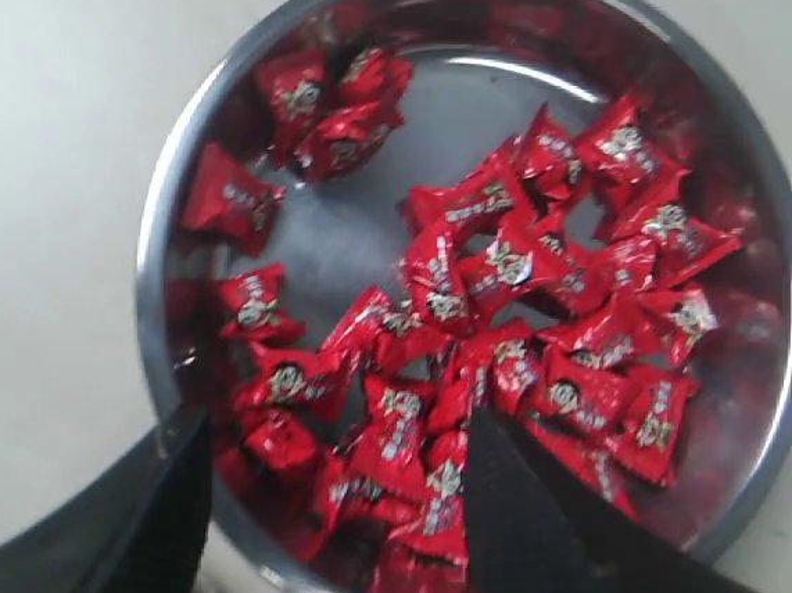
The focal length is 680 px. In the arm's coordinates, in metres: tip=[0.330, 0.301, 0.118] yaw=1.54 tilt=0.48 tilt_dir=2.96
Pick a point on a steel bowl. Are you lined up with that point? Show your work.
Steel bowl: at (501, 45)
Where the gripper would land: (312, 406)
Offset right in the image ≈ 0.075 m
Offset up in the image ≈ 0.142 m
Image right, in the arm's axes = (cos(yaw), sin(yaw)) = (cos(1.54), sin(1.54)) = (0.031, 1.000)
Image up, in the arm's axes = (-sin(yaw), cos(yaw)) = (-1.000, 0.031)
Move = offset right × image right + offset up × image up = 0.075 × (0.031, 1.000) + 0.142 × (-1.000, 0.031) = (-0.140, 0.079) m
Target = tip + move = (0.330, 0.301) + (-0.140, 0.079) = (0.190, 0.380) m
Length of the move = √((-0.140)² + 0.079²) = 0.161 m
Lined up (within 0.02 m)? 0.161 ≥ 0.02, so no
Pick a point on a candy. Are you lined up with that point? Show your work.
Candy: at (232, 204)
Where the gripper would land: (312, 406)
Offset right in the image ≈ -0.029 m
Offset up in the image ≈ 0.068 m
Image right, in the arm's axes = (cos(yaw), sin(yaw)) = (cos(1.54), sin(1.54)) = (0.031, 1.000)
Image up, in the arm's axes = (-sin(yaw), cos(yaw)) = (-1.000, 0.031)
Move = offset right × image right + offset up × image up = -0.029 × (0.031, 1.000) + 0.068 × (-1.000, 0.031) = (-0.069, -0.027) m
Target = tip + move = (0.330, 0.301) + (-0.069, -0.027) = (0.261, 0.274) m
Length of the move = √((-0.069)² + (-0.027)²) = 0.074 m
Lined up (within 0.02 m)? 0.074 ≥ 0.02, so no
